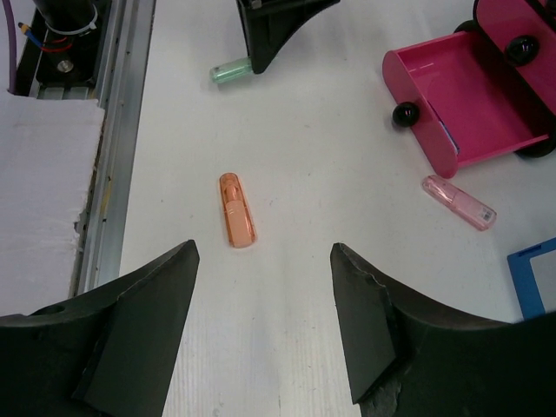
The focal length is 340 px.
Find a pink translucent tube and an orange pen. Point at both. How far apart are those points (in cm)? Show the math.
Pink translucent tube: pixel (467, 208), depth ~ 37.3 cm
Orange pen: pixel (241, 236), depth ~ 34.5 cm
Offset in the image plane ~ 24.8 cm
Depth offset = 37.3 - 34.5 = 2.8 cm
Distance = sqrt(offset in the image plane**2 + depth offset**2) = sqrt(24.8**2 + 2.8**2) = 25.0 cm
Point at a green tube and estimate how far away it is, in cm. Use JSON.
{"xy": [224, 73], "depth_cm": 42.1}
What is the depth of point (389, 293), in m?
0.091
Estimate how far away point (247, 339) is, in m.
0.320
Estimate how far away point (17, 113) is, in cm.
40.3
